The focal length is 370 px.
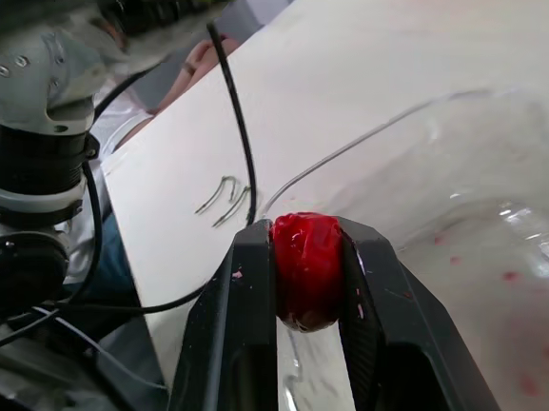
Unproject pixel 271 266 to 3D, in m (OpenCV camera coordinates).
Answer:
(-0.001, 0.012, 0.072)

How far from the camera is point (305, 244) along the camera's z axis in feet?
0.261

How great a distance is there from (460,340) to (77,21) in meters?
0.117

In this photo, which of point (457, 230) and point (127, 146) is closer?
point (457, 230)

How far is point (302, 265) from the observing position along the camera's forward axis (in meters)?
0.078

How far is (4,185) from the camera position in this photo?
220mm

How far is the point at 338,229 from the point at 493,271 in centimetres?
15.5

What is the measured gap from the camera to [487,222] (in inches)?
8.50

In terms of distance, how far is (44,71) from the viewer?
180 mm

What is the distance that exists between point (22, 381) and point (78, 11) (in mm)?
1142

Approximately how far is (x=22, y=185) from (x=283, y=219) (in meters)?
0.205

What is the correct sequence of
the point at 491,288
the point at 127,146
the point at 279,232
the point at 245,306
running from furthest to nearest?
the point at 127,146
the point at 491,288
the point at 279,232
the point at 245,306

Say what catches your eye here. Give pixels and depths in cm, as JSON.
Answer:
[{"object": "cherry", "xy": [305, 271], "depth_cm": 7.7}]

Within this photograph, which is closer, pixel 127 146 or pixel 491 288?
pixel 491 288

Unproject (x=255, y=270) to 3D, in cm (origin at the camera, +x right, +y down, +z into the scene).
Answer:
(-0.4, 1.2, 7.0)

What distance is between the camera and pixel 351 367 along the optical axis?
74mm

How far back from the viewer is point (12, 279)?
8.99 inches

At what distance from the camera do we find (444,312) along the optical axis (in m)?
0.064
